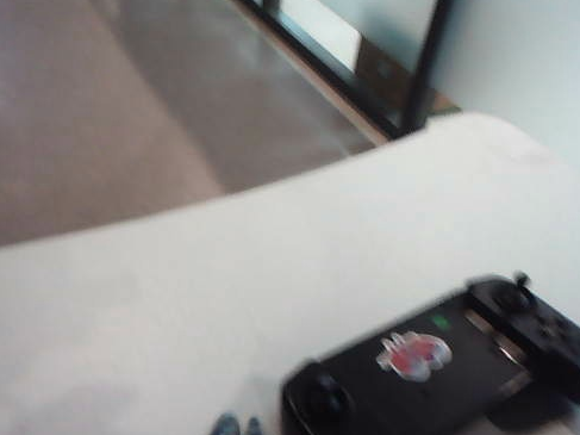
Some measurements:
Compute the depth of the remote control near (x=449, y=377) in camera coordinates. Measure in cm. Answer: 34.4 cm
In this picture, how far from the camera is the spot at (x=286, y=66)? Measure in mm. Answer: 2390 mm
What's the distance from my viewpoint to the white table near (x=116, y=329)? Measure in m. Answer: 0.372 m
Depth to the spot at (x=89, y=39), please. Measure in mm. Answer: 2334 mm
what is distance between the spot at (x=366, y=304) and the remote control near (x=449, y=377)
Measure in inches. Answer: 3.6 in
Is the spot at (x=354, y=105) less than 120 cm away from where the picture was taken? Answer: No
